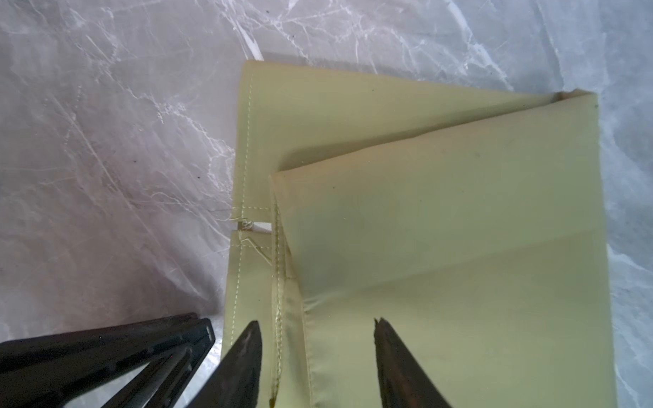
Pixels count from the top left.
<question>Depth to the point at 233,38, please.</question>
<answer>It's roughly 152 mm from the lens.</answer>
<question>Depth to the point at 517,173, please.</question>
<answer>It's roughly 146 mm from the lens.</answer>
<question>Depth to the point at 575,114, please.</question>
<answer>It's roughly 153 mm from the lens.</answer>
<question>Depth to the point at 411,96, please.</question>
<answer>It's roughly 152 mm from the lens.</answer>
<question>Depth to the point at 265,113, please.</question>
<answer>It's roughly 148 mm from the lens.</answer>
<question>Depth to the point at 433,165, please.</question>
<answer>It's roughly 143 mm from the lens.</answer>
